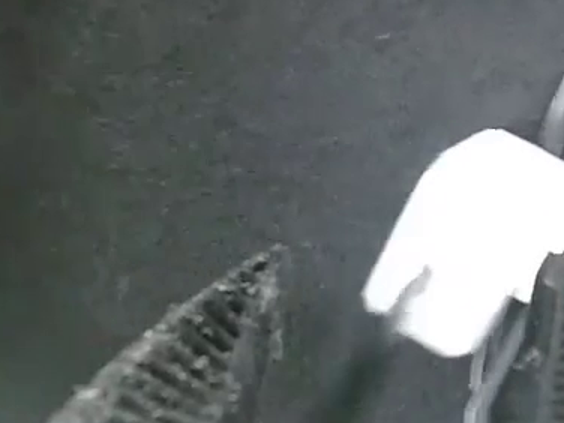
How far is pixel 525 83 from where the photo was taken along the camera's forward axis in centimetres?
13.3

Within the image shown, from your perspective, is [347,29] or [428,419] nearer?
[347,29]

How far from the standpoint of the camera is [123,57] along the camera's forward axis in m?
0.145

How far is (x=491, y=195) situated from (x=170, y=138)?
7.0 centimetres

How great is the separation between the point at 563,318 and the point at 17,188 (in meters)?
0.121

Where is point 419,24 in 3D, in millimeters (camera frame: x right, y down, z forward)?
(27, -37, 132)

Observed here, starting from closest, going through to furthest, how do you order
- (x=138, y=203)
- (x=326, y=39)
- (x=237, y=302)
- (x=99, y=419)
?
(x=99, y=419) → (x=237, y=302) → (x=326, y=39) → (x=138, y=203)

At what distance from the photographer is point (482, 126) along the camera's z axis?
5.41 inches

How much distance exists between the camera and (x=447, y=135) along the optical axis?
13.9cm

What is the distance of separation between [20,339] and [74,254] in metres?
0.029

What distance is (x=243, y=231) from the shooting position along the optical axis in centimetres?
15.6

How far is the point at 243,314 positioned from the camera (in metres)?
0.113

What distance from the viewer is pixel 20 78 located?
5.94 inches

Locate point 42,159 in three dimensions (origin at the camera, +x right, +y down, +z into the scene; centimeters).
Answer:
(-5.3, -1.2, 15.7)

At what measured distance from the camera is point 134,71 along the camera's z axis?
14.6 cm

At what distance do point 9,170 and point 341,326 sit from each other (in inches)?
3.28

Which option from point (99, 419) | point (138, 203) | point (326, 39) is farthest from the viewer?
point (138, 203)

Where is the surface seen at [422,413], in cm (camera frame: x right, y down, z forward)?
(3.4, 4.9, 16.7)

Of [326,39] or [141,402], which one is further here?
[326,39]

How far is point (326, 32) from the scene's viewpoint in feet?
0.445

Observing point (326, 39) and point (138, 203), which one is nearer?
point (326, 39)

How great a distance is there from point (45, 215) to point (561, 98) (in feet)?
0.382
